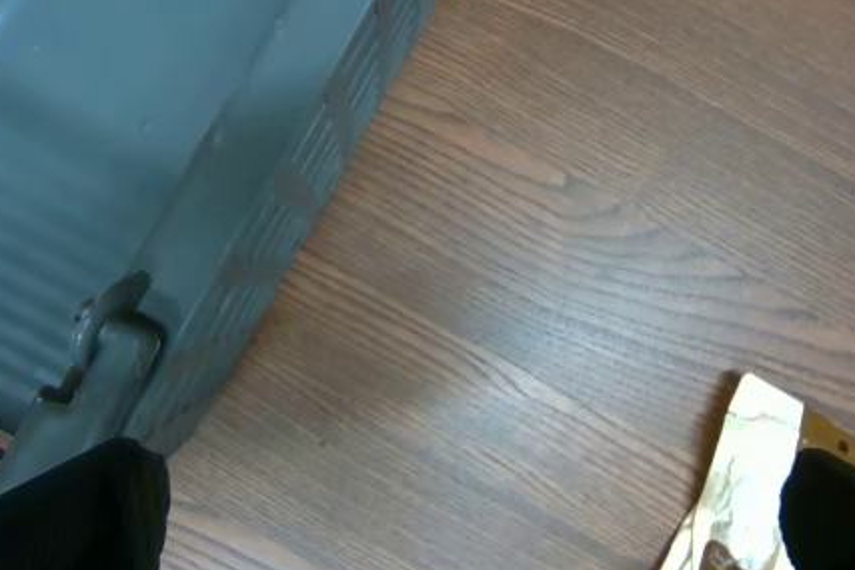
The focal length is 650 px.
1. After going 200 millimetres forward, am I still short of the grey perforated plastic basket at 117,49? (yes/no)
Yes
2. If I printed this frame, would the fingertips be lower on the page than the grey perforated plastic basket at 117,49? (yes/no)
Yes
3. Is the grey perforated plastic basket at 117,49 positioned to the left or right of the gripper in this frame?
left
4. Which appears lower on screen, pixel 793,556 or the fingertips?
Pixel 793,556
